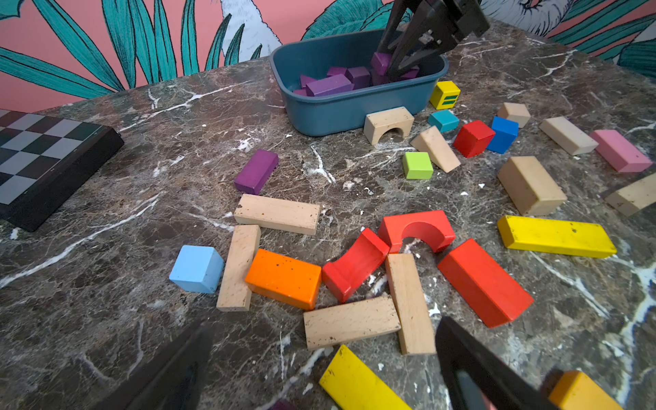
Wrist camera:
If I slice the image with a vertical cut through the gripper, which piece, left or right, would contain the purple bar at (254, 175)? left
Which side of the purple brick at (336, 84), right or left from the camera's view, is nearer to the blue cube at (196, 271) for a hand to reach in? left
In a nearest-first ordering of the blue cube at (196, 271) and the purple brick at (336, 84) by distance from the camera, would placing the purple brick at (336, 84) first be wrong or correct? wrong
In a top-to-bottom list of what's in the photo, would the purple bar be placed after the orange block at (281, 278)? no
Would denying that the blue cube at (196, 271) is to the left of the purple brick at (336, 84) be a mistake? yes
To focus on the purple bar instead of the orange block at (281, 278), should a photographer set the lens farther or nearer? farther
